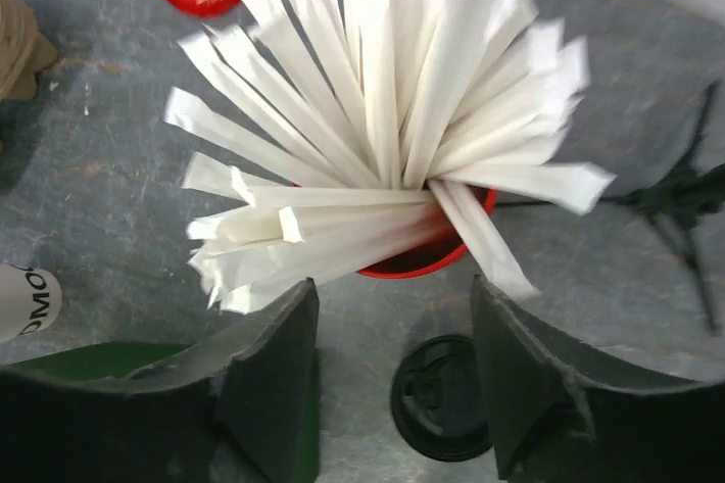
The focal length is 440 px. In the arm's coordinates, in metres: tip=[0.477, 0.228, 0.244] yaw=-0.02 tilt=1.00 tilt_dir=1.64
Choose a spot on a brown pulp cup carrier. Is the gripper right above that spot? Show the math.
Brown pulp cup carrier: pixel (10, 51)
Going straight down, the gripper lands at: (432, 287)
Gap right in the image ~ -0.358 m
Gap up in the image ~ 0.200 m
Image right, in the arm's axes = (cos(yaw), sin(yaw)) = (cos(-0.02), sin(-0.02)) = (1.000, -0.020)
Image up, in the arm's axes = (-sin(yaw), cos(yaw)) = (0.020, 1.000)
Move = gap right * image right + gap up * image up = -0.358 * (1.000, -0.020) + 0.200 * (0.020, 1.000) = (-0.354, 0.207) m
New position = tip + move = (0.477, 0.228) + (-0.354, 0.207) = (0.123, 0.435) m
Distance to move = sqrt((-0.354)**2 + 0.207**2) = 0.410 m
Lined up (within 0.02 m)? 0.410 >= 0.02, so no
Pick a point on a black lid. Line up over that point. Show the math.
Black lid: pixel (437, 403)
Going straight down, the gripper lands at: (432, 287)
Gap right in the image ~ 0.005 m
Gap up in the image ~ -0.089 m
Image right, in the arm's axes = (cos(yaw), sin(yaw)) = (cos(-0.02), sin(-0.02)) = (1.000, -0.020)
Image up, in the arm's axes = (-sin(yaw), cos(yaw)) = (0.020, 1.000)
Move = gap right * image right + gap up * image up = 0.005 * (1.000, -0.020) + (-0.089) * (0.020, 1.000) = (0.003, -0.089) m
New position = tip + move = (0.477, 0.228) + (0.003, -0.089) = (0.480, 0.139) m
Distance to move = sqrt(0.003**2 + (-0.089)**2) = 0.089 m
Lined up before moving (within 0.02 m)? 0.089 >= 0.02, so no
